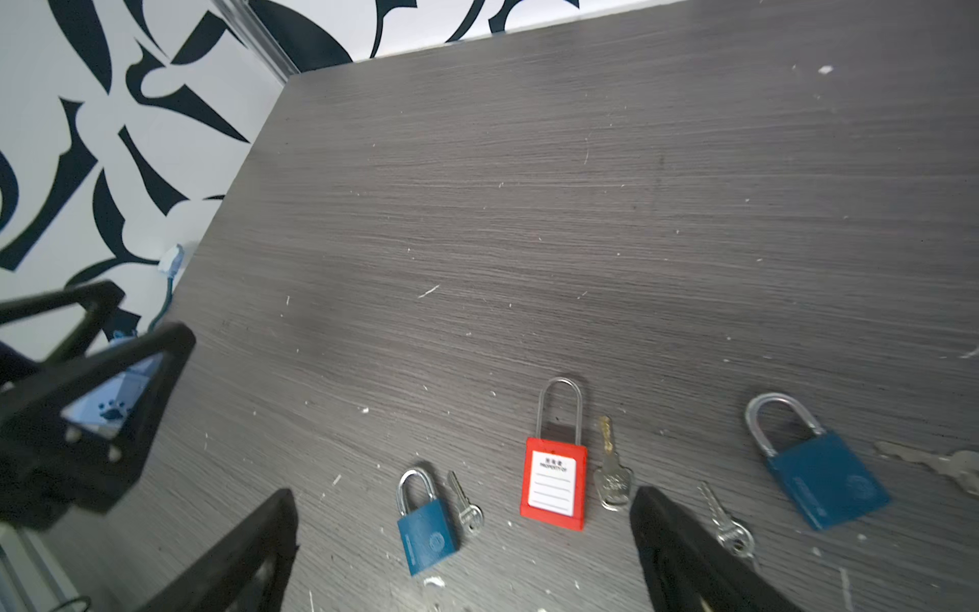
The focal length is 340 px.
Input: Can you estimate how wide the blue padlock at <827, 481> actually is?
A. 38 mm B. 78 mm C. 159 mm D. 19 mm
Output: A
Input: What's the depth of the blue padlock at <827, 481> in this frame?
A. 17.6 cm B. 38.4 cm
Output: A
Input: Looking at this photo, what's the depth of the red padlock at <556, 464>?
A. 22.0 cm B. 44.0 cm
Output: A
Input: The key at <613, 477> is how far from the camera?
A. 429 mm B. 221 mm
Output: B
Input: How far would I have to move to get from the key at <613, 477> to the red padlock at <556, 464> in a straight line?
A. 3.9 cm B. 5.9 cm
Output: A
